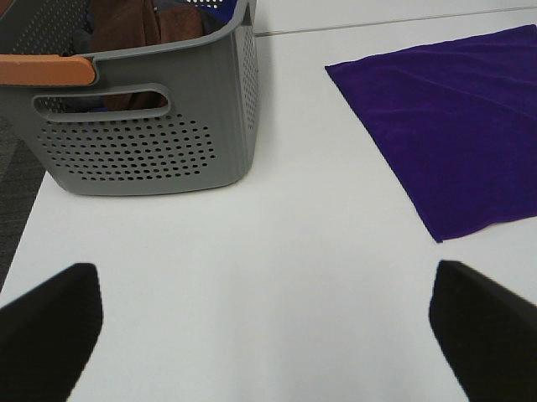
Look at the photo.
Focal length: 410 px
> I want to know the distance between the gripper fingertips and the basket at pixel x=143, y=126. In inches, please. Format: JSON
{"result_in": 12.1}
